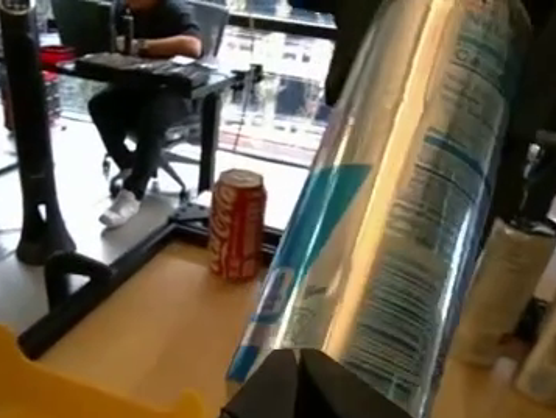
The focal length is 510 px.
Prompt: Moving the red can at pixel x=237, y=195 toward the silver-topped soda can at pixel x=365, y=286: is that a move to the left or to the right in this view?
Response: right

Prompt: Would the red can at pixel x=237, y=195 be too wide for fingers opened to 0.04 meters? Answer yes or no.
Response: Yes

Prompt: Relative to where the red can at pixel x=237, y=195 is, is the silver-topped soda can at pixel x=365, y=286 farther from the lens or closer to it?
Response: closer

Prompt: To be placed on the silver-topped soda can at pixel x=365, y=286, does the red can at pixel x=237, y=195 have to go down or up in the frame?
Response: down

